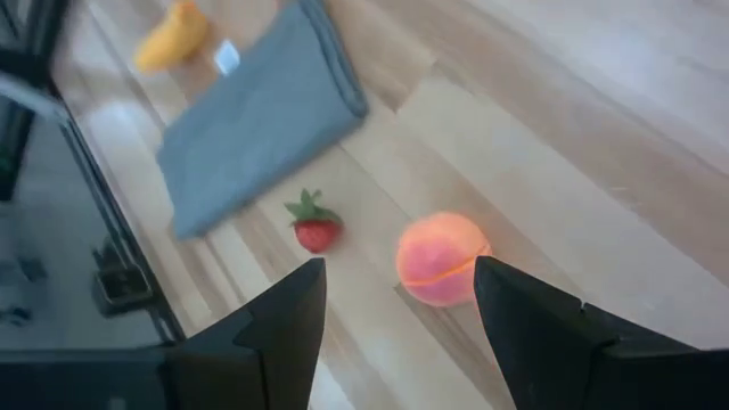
is the gripper right of the strawberry at pixel 317,223
Reply YES or NO.
YES
What's the remaining forward stroke to the strawberry at pixel 317,223 in centimeters?
Something like 13.9 cm.
